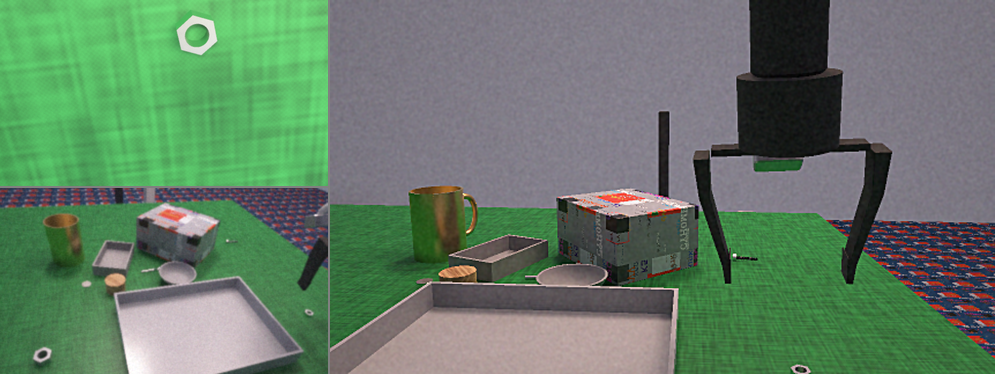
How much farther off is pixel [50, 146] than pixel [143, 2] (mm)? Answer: Around 31 mm
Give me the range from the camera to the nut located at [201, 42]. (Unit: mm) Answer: Around 194 mm
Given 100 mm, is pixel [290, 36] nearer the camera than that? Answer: No
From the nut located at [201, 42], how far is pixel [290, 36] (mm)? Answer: Around 42 mm
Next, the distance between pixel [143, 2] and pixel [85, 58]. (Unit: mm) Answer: Around 37 mm
